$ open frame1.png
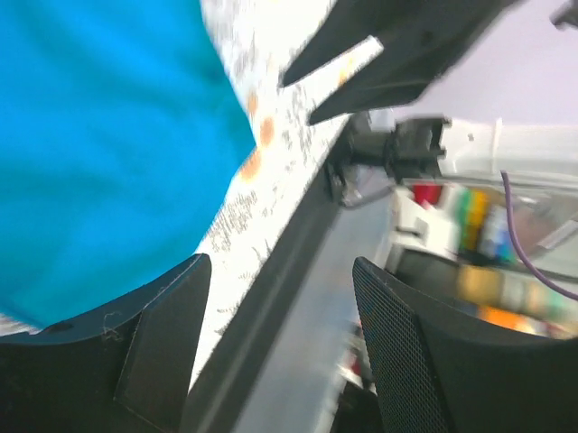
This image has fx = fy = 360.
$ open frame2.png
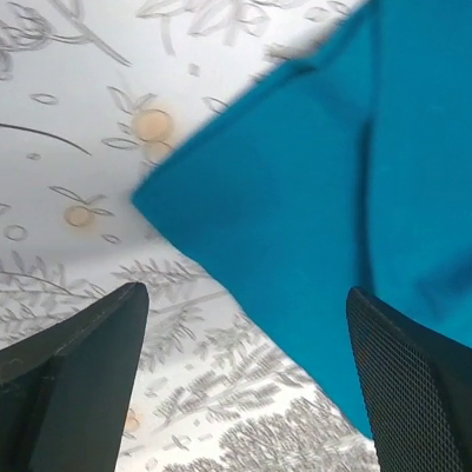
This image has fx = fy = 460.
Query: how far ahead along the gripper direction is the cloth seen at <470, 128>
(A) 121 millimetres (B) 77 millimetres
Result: B
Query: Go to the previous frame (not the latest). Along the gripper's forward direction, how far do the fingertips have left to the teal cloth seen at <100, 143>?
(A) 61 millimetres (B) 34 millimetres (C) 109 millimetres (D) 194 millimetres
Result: A
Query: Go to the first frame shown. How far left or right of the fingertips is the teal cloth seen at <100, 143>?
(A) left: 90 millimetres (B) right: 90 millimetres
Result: A
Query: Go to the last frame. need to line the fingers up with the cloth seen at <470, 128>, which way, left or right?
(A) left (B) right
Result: B
